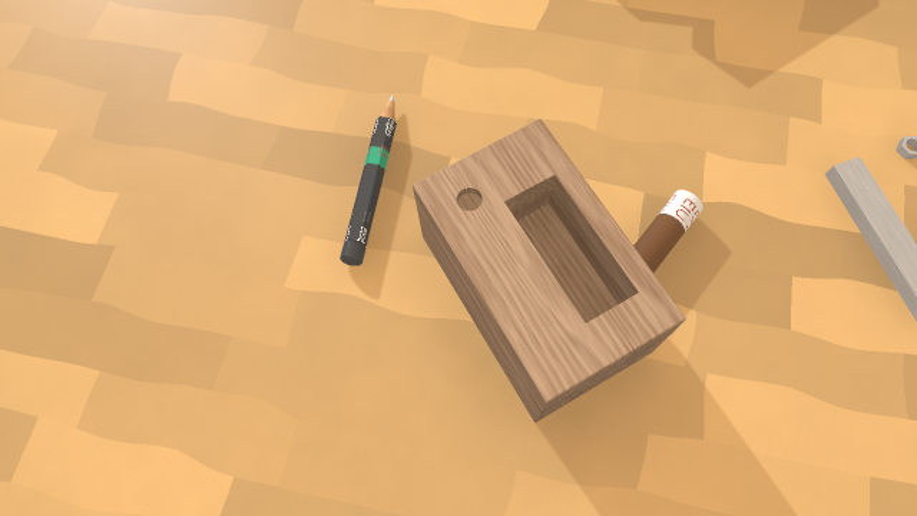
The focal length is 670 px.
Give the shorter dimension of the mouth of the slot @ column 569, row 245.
2 centimeters
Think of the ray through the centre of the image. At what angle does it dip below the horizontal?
69 deg
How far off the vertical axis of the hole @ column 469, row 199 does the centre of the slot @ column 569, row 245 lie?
4 centimeters
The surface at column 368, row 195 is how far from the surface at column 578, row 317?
12 centimeters
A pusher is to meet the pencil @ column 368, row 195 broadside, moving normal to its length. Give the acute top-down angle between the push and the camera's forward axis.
80 deg
